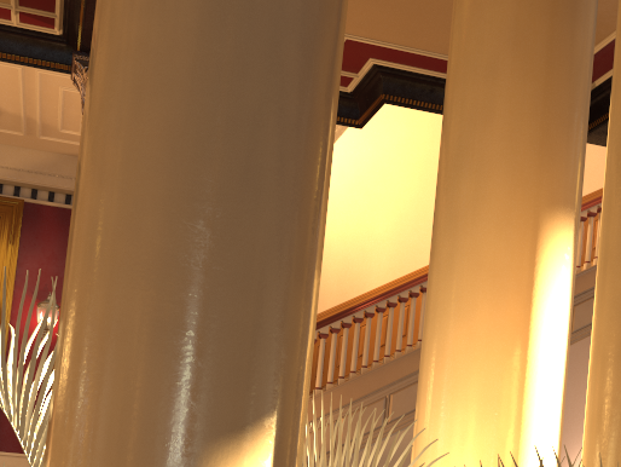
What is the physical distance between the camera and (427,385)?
241 centimetres

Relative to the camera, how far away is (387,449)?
1185cm

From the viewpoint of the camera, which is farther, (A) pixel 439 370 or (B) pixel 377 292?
(B) pixel 377 292

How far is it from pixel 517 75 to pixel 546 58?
0.25 feet

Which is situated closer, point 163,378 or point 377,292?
point 163,378

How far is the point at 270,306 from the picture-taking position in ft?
4.48

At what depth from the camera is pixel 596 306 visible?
5.61 ft

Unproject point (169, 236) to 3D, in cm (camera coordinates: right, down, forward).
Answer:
(-18, 1, 134)

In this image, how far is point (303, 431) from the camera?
143cm

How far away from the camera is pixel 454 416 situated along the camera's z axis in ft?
7.59

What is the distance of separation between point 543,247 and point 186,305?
4.15ft

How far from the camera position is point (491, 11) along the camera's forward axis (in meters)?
2.55

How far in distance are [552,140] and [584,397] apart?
49.5 feet

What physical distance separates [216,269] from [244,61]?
271 millimetres

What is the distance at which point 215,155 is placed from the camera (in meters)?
1.37

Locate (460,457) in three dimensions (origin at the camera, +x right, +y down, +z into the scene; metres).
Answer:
(0.34, 0.49, 2.28)

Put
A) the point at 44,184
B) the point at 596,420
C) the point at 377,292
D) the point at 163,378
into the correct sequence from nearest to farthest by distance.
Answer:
1. the point at 163,378
2. the point at 596,420
3. the point at 44,184
4. the point at 377,292

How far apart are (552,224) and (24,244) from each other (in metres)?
13.2

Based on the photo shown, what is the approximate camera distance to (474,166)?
2.46 meters

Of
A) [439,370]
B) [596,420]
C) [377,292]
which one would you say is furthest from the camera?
[377,292]

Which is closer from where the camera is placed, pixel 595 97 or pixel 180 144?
pixel 180 144

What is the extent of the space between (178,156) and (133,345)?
24 centimetres

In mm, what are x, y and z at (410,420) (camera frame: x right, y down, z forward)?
(1181, 2141, 11964)
